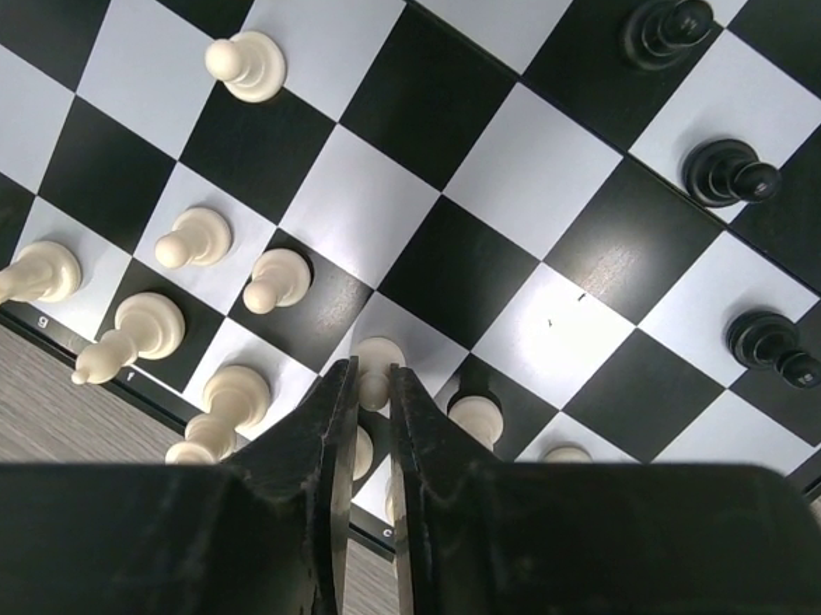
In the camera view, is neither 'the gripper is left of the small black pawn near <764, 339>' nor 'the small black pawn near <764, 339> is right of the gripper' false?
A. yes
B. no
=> A
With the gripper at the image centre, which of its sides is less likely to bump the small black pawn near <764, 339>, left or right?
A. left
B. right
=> A
